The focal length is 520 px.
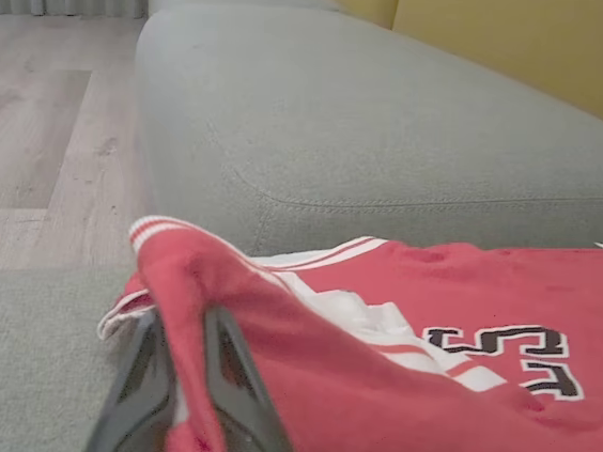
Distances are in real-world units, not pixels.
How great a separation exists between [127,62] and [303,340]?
2307 millimetres

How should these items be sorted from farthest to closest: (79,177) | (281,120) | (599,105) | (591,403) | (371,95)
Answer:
1. (79,177)
2. (599,105)
3. (371,95)
4. (281,120)
5. (591,403)

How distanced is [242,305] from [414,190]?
0.42m

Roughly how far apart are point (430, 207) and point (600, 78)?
1.680ft

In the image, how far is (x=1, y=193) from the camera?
3.487 feet

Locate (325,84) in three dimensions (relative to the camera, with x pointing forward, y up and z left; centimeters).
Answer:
(68.6, 17.3, -2.6)

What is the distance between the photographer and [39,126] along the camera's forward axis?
143.5cm

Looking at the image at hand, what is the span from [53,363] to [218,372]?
15.0 centimetres

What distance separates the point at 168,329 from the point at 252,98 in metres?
0.59

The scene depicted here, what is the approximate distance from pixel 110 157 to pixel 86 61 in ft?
3.54

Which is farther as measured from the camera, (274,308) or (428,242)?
(428,242)

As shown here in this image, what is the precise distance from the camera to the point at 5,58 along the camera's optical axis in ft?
6.85

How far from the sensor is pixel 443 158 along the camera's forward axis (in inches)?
21.75

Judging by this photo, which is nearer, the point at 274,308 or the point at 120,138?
the point at 274,308

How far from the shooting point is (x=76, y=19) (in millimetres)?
2974

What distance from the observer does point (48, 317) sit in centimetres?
22.9

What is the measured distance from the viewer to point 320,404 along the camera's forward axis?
124mm

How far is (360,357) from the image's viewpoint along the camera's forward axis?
5.32 inches

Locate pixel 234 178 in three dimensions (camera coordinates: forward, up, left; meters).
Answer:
(0.517, 0.046, 0.066)

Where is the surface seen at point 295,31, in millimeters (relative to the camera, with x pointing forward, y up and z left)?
(1008, 353, 16)

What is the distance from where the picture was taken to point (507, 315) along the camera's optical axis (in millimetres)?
279

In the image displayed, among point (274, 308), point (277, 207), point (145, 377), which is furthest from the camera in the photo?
point (277, 207)

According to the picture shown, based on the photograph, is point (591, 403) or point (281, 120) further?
point (281, 120)
